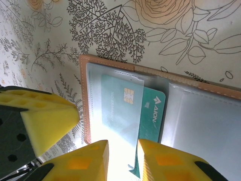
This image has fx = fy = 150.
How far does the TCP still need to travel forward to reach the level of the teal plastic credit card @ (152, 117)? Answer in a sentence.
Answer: Moving straight along its axis, the tool tip reaches the level of the teal plastic credit card @ (152, 117) after 1.5 cm.
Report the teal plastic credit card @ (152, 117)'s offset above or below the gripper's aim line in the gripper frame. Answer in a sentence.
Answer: The vertical component of the teal plastic credit card @ (152, 117)'s offset from the gripper axis, in the wrist image, is 1.2 cm up.
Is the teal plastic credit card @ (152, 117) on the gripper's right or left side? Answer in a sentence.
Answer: For alignment with the teal plastic credit card @ (152, 117), the direction of travel is right.
